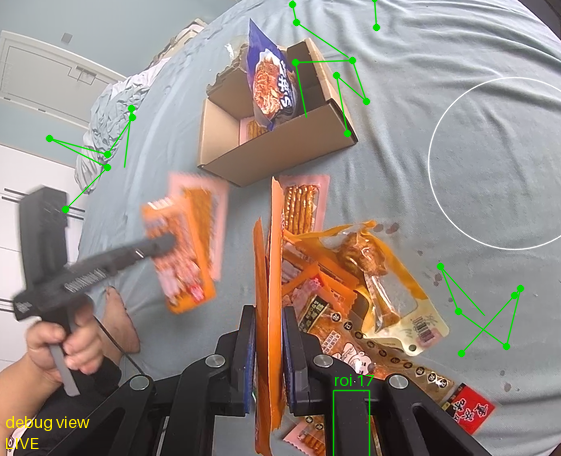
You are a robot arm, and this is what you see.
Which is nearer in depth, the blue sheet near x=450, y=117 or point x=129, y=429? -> Point x=129, y=429 sits closer.
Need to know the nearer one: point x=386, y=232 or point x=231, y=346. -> Point x=231, y=346 is in front.
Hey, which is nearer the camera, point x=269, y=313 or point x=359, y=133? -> The closer one is point x=269, y=313.
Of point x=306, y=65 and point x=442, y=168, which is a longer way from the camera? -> I'd go with point x=306, y=65.
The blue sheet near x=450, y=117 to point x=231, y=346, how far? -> 321 millimeters
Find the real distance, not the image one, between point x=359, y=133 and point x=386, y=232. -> 132 millimeters
